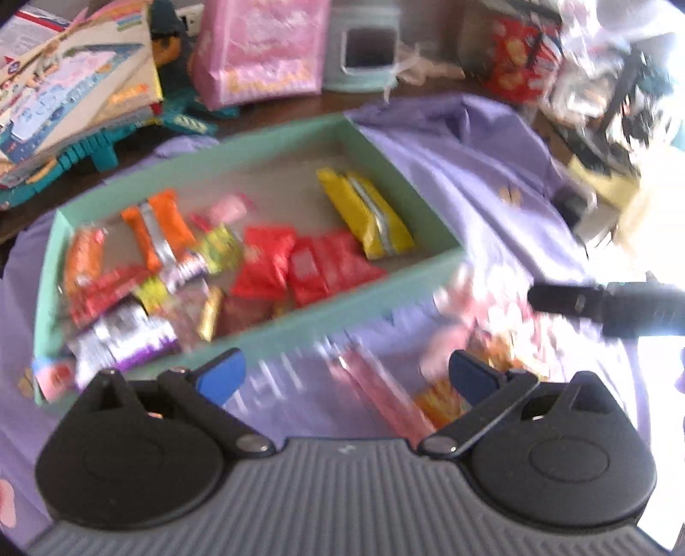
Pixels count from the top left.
Operator: Range to the pink wrapped stick at <377, 387>? Use a full sentence.
Robot: From where the picture was taken, the pink wrapped stick at <377, 387> is about 22.7 cm away.
Operator: which of the purple-and-silver wrapper at <124, 332> and the surface at <579, 235> does the camera see from farther away
Use a full sentence.
Robot: Between the purple-and-silver wrapper at <124, 332> and the surface at <579, 235>, the object deeper in the scene is the surface at <579, 235>.
Operator: What distance is the surface at <339, 363> from the camera at? Use a full sentence.
Robot: The range from the camera to the surface at <339, 363> is 24.6 cm.
Operator: How far does the camera sit from the surface at <433, 506>? Use a full sentence.
Robot: From where the picture was taken, the surface at <433, 506> is about 4.2 cm away.
Operator: Depth of the surface at <262, 189> from the viewer? Use a full sentence.
Robot: The surface at <262, 189> appears at a camera distance of 35.4 cm.
Operator: In this picture, how far from the camera is the surface at <553, 211>? Use a full sentence.
Robot: The image puts the surface at <553, 211> at a depth of 37.6 cm.
Operator: What's the distance to the surface at <427, 239> from the camera position? Use a full sentence.
Robot: The camera sees the surface at <427, 239> at a depth of 29.5 cm.
Operator: How far does the surface at <430, 183> lie from the point of view of this shot? Use a full sentence.
Robot: In this image, the depth of the surface at <430, 183> is roughly 36.7 cm.
